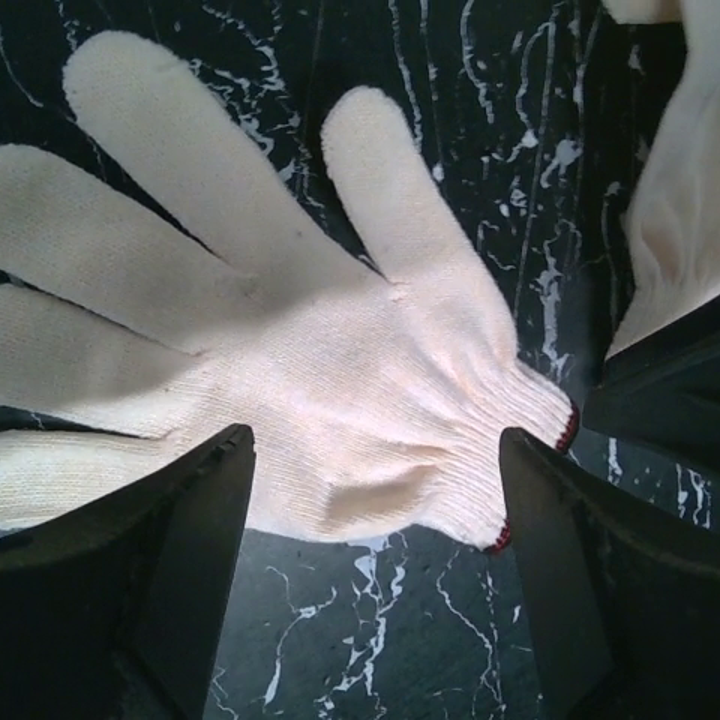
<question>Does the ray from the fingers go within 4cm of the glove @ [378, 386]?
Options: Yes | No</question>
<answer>Yes</answer>
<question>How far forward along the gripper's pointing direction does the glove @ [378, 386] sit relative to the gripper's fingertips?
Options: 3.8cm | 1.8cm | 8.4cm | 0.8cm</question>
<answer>3.8cm</answer>
